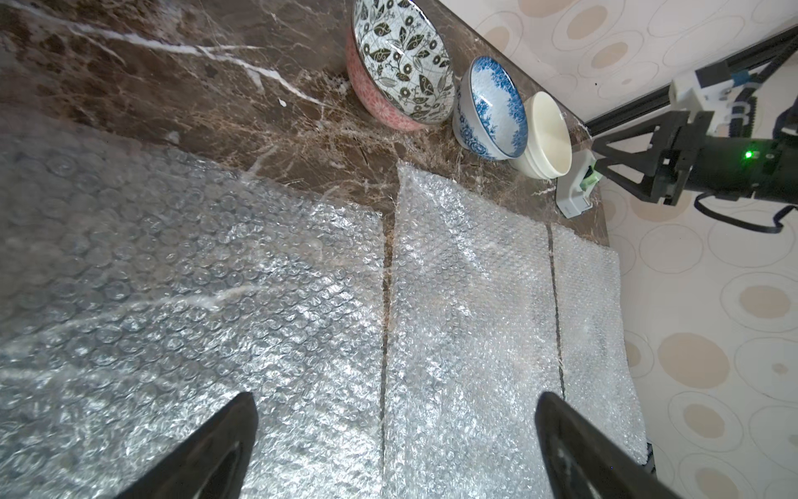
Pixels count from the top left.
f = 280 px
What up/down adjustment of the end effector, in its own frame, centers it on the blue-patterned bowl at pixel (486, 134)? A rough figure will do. 6 centimeters up
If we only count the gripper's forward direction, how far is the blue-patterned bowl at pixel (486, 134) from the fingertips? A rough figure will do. 26 centimeters
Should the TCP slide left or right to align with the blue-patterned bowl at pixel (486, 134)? right
